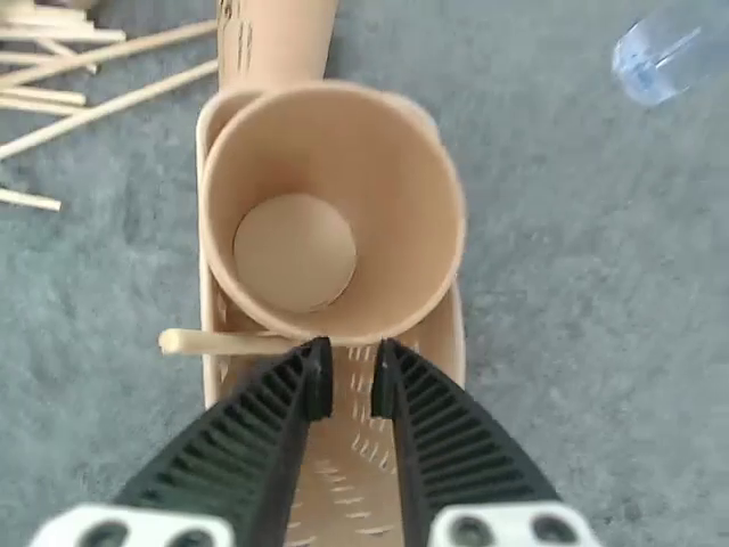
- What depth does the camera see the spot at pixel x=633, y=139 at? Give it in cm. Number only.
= 39.5
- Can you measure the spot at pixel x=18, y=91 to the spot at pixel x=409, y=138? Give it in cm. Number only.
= 23.9
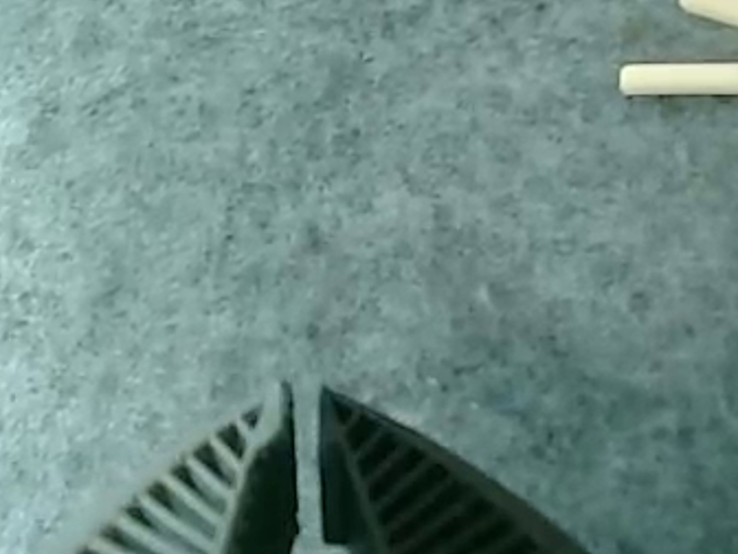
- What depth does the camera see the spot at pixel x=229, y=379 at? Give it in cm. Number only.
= 18.6
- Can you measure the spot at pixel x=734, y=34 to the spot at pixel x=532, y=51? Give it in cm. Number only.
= 3.7
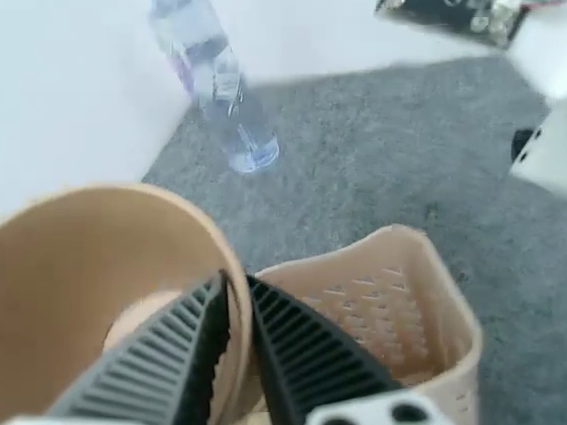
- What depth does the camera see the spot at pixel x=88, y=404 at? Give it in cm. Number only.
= 8.2
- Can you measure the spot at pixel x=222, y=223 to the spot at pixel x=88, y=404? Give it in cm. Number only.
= 40.4
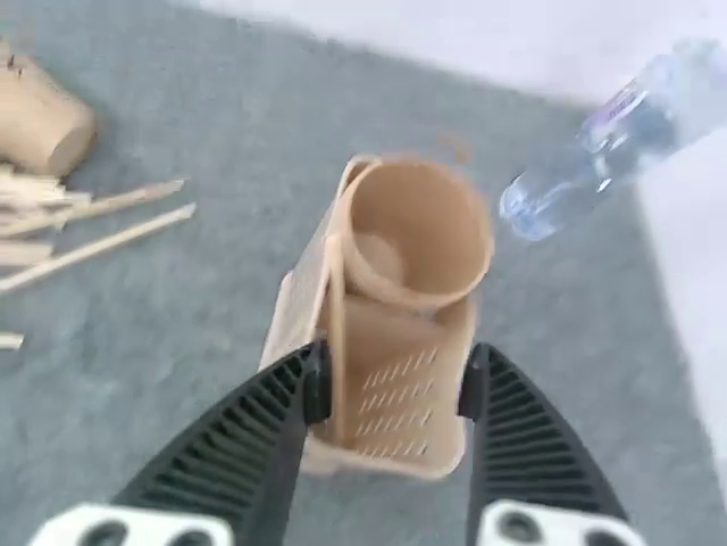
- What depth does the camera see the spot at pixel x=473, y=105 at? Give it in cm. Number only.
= 54.6
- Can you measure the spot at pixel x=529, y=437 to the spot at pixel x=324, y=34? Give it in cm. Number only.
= 48.9
